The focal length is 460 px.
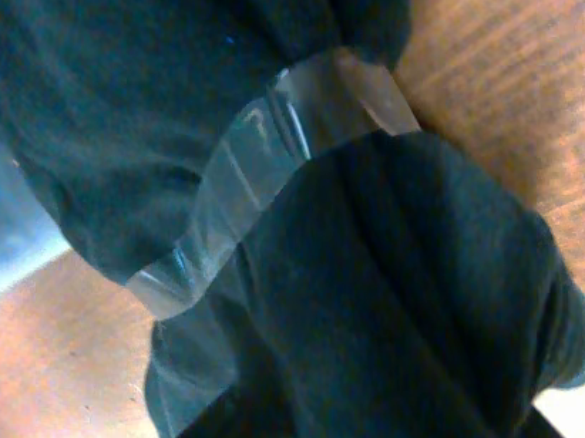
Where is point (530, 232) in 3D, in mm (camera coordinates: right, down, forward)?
(41, 2, 75)

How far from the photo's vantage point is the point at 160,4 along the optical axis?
0.299 feet

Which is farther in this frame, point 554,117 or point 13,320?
point 13,320

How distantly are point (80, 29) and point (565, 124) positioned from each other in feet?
0.329

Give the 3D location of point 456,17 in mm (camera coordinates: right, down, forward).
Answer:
(30, -36, 81)

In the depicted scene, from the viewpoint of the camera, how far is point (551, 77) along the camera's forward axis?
0.075 meters

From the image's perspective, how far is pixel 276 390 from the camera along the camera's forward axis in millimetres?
84

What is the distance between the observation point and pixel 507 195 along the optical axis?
0.079 m

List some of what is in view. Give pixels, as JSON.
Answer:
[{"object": "clear tape band", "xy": [255, 144]}]

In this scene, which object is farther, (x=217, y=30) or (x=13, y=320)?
(x=13, y=320)

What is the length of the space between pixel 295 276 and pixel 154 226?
57 mm

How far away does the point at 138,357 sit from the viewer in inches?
9.56

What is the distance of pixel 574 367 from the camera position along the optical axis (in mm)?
88

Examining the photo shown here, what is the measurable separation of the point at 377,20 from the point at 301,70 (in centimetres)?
1.7

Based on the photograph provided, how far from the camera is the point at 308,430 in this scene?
2.98 inches

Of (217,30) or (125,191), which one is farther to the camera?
(125,191)

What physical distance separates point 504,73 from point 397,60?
0.020 meters

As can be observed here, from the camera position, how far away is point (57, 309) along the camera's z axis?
0.280m
